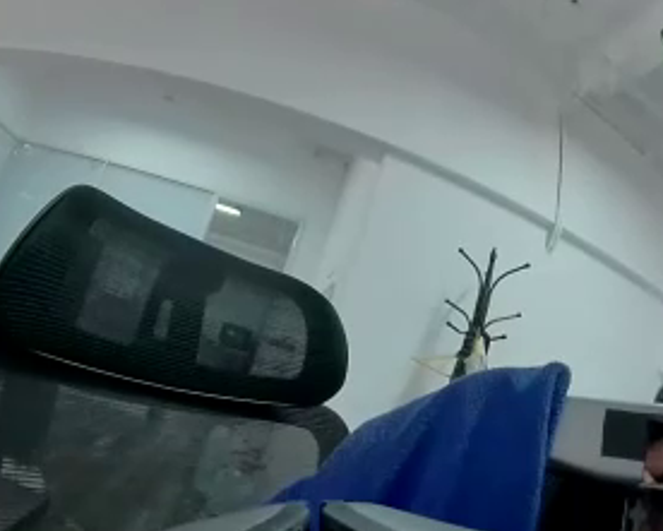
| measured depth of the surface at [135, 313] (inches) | 11.8 |
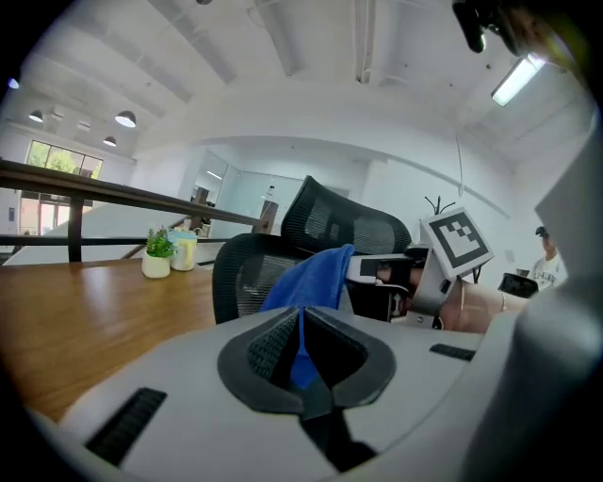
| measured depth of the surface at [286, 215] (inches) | 8.3 |
